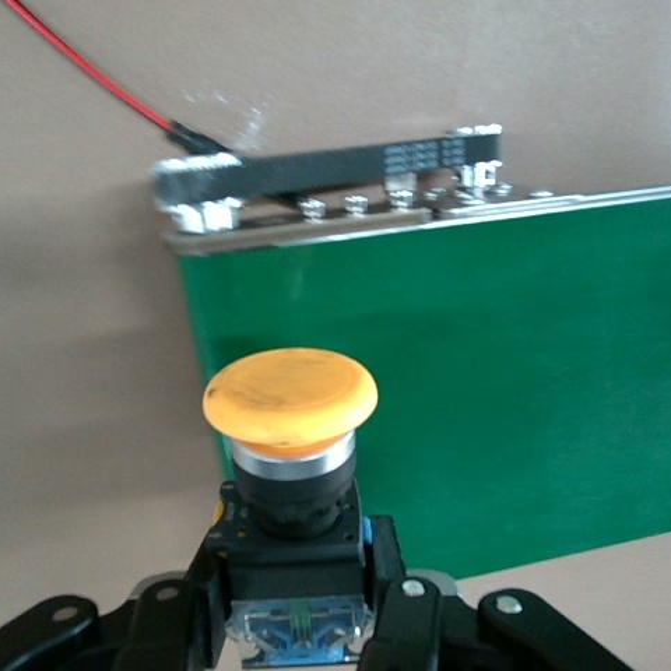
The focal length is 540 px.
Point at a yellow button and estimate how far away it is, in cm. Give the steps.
Location: (292, 399)
Opposite edges: (203, 403), (375, 403)
Span in pixels = 375 - 203 = 172 px
Actual span: about 3.7 cm
Distance = focal length * actual span / span in pixels = 540 * 3.7 / 172 = 11.6 cm
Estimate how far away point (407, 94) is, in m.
0.22
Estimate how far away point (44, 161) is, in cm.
20.6
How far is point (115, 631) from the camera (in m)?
0.11
